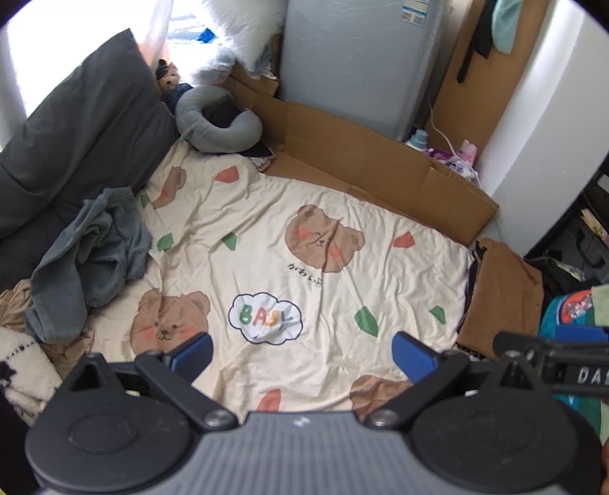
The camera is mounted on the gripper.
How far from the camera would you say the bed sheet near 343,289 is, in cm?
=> 66.2
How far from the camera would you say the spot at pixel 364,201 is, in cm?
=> 83.8
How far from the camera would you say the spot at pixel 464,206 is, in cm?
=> 69.2
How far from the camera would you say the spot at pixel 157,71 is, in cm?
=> 63.2
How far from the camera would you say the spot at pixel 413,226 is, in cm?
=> 80.2
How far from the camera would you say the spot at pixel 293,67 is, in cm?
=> 71.2
